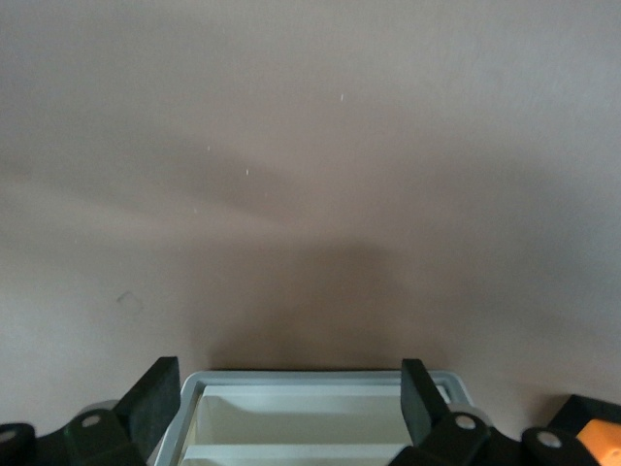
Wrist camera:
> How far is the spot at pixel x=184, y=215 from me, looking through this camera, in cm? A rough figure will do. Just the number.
33
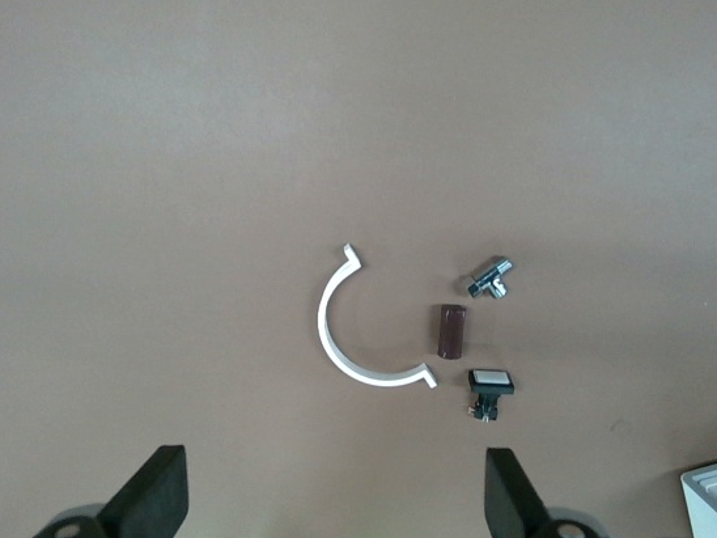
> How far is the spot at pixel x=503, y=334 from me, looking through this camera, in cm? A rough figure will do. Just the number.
62
